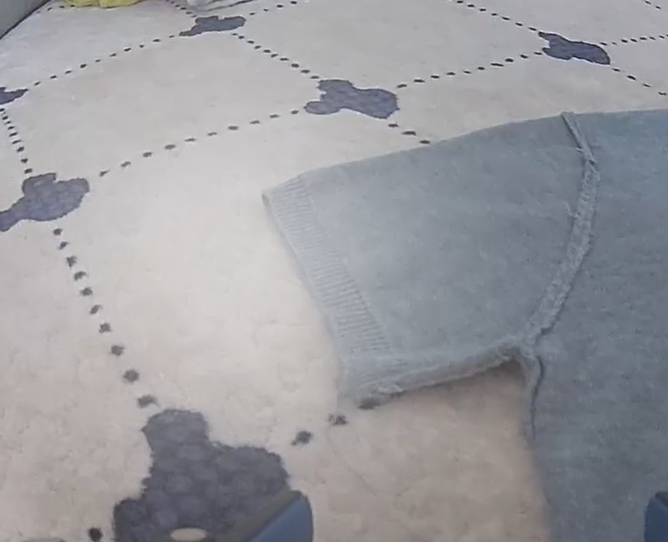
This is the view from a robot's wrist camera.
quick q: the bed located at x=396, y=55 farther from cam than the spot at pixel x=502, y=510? Yes.
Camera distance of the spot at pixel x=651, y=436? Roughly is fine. 202 mm.
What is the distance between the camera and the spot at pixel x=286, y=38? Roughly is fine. 540 mm.
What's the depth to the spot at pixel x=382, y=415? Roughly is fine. 234 mm.
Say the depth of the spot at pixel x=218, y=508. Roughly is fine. 208 mm.
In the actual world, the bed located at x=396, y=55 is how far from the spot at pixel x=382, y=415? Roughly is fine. 341 mm.
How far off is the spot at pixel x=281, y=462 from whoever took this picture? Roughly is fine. 221 mm.
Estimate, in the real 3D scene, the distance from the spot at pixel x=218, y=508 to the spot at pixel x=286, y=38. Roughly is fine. 428 mm.
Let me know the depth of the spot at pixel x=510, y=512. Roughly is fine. 197 mm.
